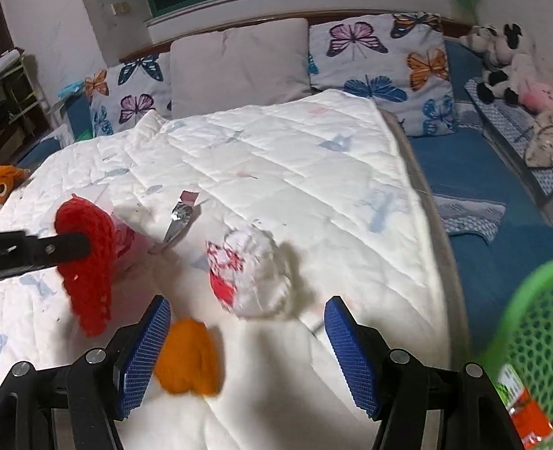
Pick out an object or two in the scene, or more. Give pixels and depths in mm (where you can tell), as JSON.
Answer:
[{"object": "net", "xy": [87, 262]}, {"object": "green mesh basket", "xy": [552, 335]}, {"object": "grey pillow", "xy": [241, 66], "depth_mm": 907}]

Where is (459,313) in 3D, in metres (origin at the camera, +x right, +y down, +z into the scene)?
(0.135, 0.062, 0.164)

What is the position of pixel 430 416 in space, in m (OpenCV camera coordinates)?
(0.091, 0.105, 0.111)

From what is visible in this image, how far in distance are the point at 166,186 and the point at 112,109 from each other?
105.5 centimetres

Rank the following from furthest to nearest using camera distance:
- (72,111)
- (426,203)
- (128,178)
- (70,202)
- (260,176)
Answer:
(72,111)
(128,178)
(260,176)
(426,203)
(70,202)

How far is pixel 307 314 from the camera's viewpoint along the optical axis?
174 millimetres

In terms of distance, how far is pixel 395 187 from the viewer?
0.249m

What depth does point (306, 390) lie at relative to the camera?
13.8cm

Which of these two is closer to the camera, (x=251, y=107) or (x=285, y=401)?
(x=285, y=401)

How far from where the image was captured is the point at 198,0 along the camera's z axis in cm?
141.3

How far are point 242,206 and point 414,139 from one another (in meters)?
0.881

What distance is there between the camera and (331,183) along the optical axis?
0.880 ft

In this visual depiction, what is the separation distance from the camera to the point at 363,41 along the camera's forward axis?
0.791 m

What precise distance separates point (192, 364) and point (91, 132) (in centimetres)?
156.6

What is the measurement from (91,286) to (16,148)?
214.3cm

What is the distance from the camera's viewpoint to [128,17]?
4.132ft

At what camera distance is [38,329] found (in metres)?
0.181

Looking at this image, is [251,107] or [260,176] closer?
[260,176]
